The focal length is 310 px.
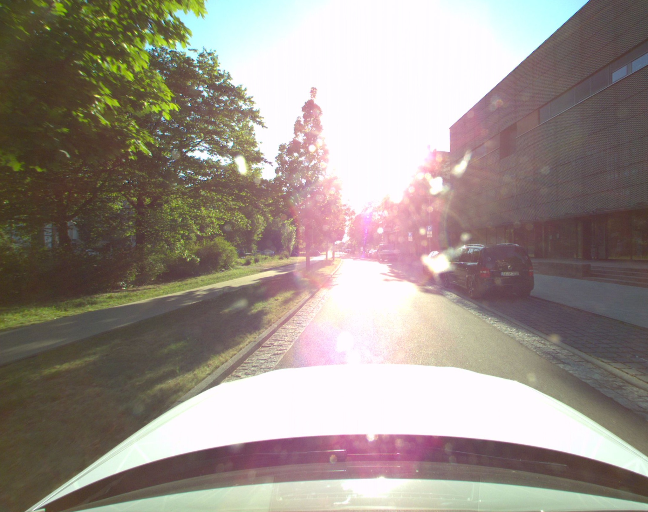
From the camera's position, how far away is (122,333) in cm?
689

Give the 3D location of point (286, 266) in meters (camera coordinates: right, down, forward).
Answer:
(-3.10, 0.93, 27.91)

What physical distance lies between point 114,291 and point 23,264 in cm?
238

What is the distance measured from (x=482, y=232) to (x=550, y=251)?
8.62m

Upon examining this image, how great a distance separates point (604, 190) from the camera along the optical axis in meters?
14.8

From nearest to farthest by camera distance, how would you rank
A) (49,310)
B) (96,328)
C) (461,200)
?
1. (96,328)
2. (49,310)
3. (461,200)

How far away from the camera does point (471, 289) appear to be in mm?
8971

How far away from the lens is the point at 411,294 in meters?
10.8

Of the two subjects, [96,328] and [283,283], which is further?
[283,283]

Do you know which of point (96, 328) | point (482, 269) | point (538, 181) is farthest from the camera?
point (538, 181)

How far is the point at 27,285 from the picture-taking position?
8931 mm

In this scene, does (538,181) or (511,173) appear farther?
(511,173)

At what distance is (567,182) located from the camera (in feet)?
56.6

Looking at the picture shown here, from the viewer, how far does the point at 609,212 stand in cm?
1447

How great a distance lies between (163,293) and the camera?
1256 centimetres

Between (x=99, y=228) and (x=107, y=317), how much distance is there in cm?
575

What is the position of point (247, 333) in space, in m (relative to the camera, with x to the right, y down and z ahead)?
(-1.52, 1.55, 6.62)

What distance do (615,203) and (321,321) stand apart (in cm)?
1719

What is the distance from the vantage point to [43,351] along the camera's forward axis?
5856mm

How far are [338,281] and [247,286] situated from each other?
4.43m

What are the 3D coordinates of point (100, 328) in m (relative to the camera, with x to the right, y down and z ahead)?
(-4.68, 1.51, 7.27)

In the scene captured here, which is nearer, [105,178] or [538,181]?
[105,178]

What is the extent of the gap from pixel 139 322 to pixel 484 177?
2819 cm
